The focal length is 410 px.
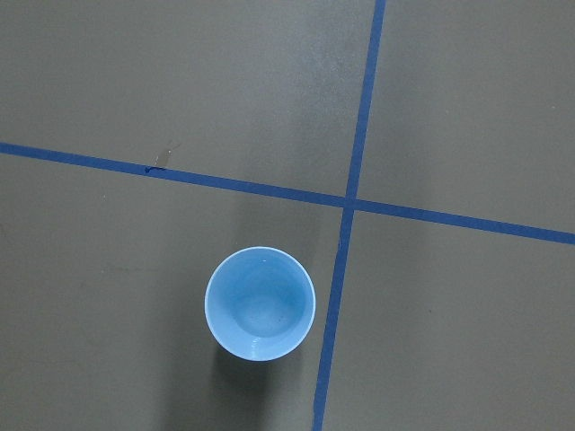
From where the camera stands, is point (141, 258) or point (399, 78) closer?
point (141, 258)

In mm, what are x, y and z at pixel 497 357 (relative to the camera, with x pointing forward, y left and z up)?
(358, -181, -124)

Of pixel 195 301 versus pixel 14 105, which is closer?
pixel 195 301

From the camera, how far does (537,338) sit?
36.0 centimetres

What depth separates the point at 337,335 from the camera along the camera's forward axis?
0.364 metres

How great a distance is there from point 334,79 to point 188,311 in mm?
258

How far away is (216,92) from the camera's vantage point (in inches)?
15.89

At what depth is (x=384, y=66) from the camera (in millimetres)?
406

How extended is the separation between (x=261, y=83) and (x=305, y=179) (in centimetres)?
10.4

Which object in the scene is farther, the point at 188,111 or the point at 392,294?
the point at 188,111

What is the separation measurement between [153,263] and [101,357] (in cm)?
9.2

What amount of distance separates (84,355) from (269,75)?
0.308 metres

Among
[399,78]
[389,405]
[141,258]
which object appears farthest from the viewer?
[399,78]

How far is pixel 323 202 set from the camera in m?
0.384

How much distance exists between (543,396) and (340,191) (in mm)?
247

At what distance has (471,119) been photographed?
1.295ft

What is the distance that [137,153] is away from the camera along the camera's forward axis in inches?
15.52

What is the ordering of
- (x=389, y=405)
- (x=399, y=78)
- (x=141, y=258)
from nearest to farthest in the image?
(x=389, y=405), (x=141, y=258), (x=399, y=78)

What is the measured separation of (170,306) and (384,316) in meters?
0.190

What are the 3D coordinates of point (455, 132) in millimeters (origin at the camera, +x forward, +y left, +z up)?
(393, -160, 77)

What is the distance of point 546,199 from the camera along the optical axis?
0.381m

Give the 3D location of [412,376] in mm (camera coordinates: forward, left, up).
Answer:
(356, -108, -140)

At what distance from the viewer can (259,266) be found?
1.149ft
